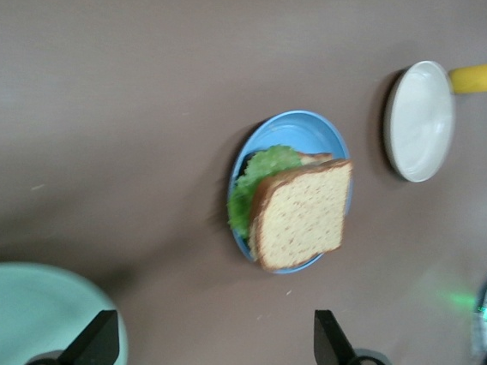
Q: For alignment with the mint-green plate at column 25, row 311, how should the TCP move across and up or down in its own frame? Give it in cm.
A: left: 16.4 cm, down: 4.5 cm
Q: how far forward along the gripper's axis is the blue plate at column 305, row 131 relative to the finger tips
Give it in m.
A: 0.274 m
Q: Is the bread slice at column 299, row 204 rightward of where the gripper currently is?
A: yes
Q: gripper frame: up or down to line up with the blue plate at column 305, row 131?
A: up
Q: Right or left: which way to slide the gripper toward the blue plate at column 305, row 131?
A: right
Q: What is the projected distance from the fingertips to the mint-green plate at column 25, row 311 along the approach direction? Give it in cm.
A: 10.1 cm
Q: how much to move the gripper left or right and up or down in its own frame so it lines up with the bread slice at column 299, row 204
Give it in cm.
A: right: 7.5 cm, up: 3.2 cm
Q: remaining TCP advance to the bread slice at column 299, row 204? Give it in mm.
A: 193 mm
